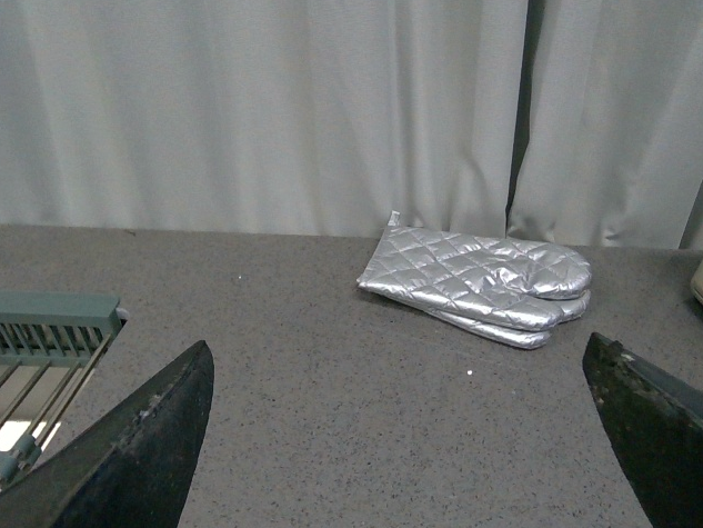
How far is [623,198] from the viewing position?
2.020 feet

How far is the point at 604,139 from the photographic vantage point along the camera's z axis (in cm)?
58.2

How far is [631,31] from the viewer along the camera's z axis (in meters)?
0.51

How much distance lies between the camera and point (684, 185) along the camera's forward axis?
599 mm

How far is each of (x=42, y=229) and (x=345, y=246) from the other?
0.45m

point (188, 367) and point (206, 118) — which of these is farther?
point (206, 118)

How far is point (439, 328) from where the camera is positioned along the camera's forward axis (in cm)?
49.4

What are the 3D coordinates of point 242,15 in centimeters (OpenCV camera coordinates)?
(-12.5, -28.5, 50.8)

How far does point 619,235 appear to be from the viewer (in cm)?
64.5

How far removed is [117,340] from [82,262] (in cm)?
17.5

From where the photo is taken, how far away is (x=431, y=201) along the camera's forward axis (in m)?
0.62

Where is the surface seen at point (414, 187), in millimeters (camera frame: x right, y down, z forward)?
(87, -105, 610)

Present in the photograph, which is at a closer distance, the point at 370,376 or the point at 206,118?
the point at 370,376

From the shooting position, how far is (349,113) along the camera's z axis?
558 mm

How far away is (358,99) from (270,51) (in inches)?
4.62

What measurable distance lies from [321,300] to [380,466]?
0.723ft

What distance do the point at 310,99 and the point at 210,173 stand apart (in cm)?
17.5

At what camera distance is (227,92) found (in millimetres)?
555

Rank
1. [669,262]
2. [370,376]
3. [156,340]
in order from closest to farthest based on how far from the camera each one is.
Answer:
[370,376], [156,340], [669,262]

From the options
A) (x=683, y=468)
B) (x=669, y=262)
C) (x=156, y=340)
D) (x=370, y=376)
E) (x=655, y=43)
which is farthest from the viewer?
(x=669, y=262)

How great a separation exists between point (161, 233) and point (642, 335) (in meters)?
0.64

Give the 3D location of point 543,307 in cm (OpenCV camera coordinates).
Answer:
(20.6, 4.6, 47.2)

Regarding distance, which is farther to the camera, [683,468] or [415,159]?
[415,159]
